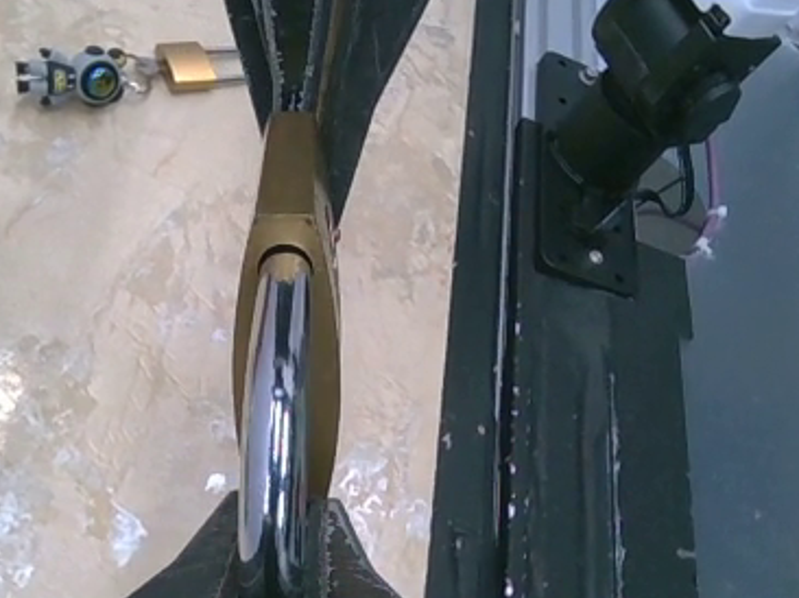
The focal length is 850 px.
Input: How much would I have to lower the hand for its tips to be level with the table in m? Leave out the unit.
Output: 0.221
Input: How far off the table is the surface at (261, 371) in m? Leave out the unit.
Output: 0.256
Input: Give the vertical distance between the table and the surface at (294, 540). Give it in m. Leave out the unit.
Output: 0.258
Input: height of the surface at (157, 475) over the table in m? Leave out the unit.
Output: 0.000
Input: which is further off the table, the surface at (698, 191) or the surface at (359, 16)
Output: surface at (359, 16)
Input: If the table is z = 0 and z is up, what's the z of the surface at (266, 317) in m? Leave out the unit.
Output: 0.256
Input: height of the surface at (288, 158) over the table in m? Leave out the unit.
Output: 0.242
